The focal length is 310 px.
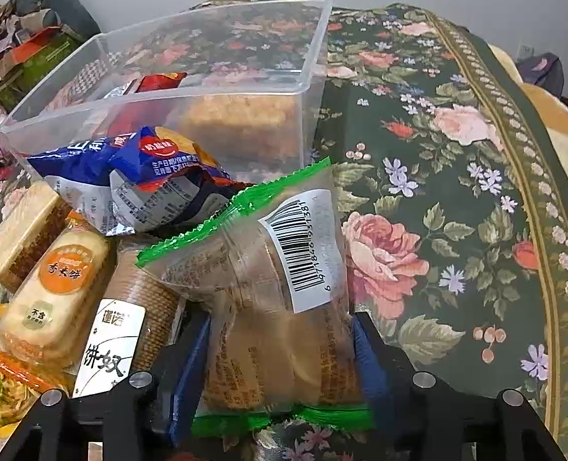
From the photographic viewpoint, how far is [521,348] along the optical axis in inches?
4.28

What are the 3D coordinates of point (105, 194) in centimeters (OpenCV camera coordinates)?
(-8.0, -1.7, 12.5)

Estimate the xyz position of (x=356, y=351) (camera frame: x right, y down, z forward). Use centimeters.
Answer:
(2.5, 4.2, 10.1)

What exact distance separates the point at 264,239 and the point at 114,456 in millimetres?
74

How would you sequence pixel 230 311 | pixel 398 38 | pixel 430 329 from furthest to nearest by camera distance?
pixel 398 38 > pixel 430 329 > pixel 230 311

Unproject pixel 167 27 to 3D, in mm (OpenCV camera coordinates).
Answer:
(-109, -195, 239)

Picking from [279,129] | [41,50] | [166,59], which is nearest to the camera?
[279,129]

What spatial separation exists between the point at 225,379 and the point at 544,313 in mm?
155

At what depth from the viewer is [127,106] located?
0.142 m

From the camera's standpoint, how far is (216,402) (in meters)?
0.103

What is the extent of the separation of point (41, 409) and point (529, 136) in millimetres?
316

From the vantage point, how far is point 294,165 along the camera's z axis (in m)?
0.169

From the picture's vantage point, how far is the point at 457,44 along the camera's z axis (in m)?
0.307

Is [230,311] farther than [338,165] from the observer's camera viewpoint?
No

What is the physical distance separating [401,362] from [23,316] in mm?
151

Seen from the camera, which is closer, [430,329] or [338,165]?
[430,329]

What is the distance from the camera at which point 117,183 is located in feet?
0.393

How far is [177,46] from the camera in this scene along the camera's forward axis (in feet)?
0.844

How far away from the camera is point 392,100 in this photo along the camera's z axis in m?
0.234

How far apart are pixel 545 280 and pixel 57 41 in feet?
6.146

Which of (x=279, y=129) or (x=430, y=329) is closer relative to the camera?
(x=430, y=329)

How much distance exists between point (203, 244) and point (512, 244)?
158mm

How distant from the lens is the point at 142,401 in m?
0.065
